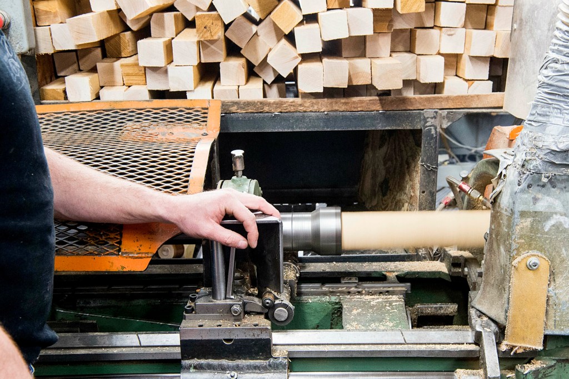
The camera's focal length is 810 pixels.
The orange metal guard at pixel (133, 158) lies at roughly 127.4 cm from the camera.
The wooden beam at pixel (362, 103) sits 153.9 cm from the camera.
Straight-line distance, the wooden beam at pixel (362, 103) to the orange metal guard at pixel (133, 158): 48.3 cm.
